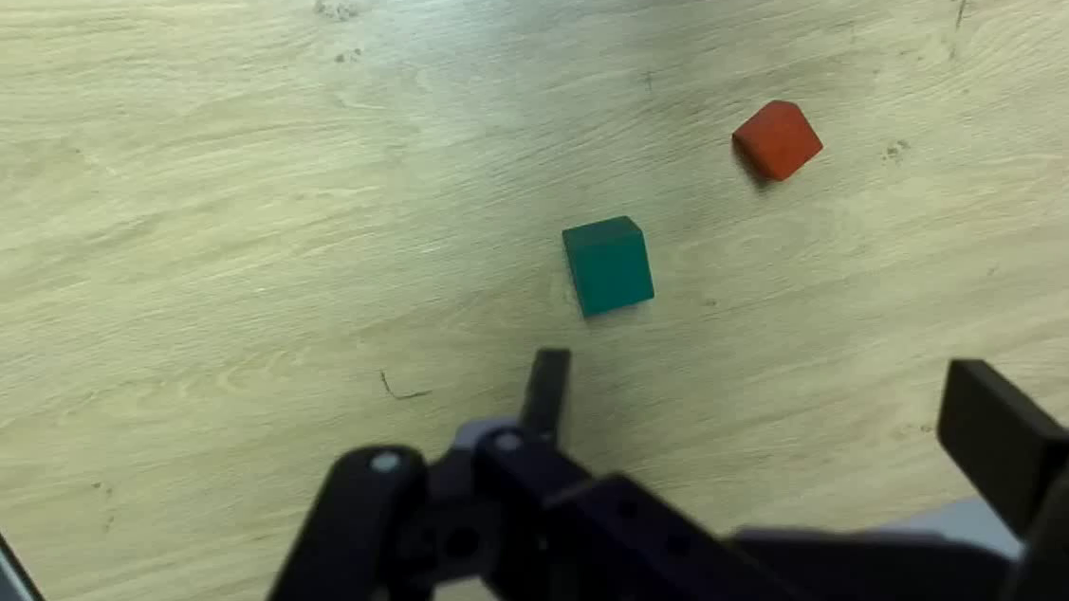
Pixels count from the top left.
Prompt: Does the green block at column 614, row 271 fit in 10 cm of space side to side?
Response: yes

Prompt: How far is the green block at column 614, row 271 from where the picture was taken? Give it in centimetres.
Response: The depth of the green block at column 614, row 271 is 48 cm.

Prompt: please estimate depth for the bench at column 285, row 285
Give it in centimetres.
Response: From the lens, the bench at column 285, row 285 is about 48 cm away.

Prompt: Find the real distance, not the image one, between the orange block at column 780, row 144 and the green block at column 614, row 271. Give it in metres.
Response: Going straight from the orange block at column 780, row 144 to the green block at column 614, row 271 covers 0.15 m.

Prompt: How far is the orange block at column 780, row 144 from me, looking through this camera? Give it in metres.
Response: The range from the camera to the orange block at column 780, row 144 is 0.48 m.

